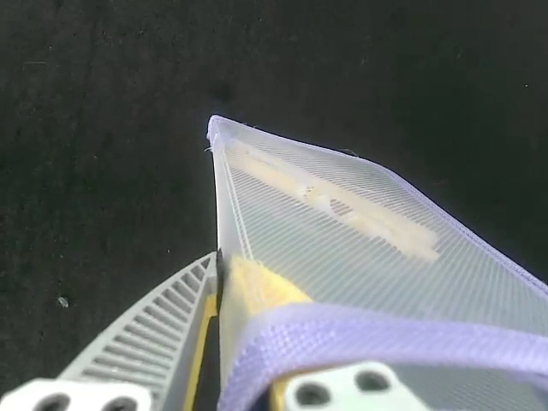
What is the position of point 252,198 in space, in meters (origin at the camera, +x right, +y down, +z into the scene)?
(-0.007, -0.001, 0.213)

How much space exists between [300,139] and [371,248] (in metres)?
0.101

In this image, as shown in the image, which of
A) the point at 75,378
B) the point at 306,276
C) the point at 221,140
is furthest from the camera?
the point at 221,140

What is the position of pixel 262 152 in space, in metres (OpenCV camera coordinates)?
(-0.002, -0.030, 0.242)

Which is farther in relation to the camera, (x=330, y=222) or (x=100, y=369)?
(x=330, y=222)

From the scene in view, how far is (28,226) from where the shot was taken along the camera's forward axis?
0.251 metres

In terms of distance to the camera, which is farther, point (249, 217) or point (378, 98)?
point (378, 98)

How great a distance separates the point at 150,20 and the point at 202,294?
0.714 ft

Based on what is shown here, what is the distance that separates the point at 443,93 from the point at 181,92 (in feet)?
0.629

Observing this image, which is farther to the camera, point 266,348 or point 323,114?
point 323,114

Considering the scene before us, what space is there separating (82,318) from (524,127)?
349 mm

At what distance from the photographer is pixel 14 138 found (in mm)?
250

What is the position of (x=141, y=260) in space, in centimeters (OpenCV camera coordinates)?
(-8.3, 4.1, 26.2)

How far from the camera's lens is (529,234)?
0.303 meters

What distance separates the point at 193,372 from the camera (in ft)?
0.316

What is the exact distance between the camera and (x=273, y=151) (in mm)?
247

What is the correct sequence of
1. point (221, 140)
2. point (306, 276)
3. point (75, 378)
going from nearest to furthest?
1. point (75, 378)
2. point (306, 276)
3. point (221, 140)

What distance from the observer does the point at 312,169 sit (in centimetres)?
24.9

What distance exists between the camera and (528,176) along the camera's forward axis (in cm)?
30.2

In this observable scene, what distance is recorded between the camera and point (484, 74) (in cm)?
29.6

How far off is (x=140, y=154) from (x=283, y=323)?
0.647 feet

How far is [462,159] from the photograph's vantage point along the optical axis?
0.295m

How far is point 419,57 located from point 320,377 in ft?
0.902
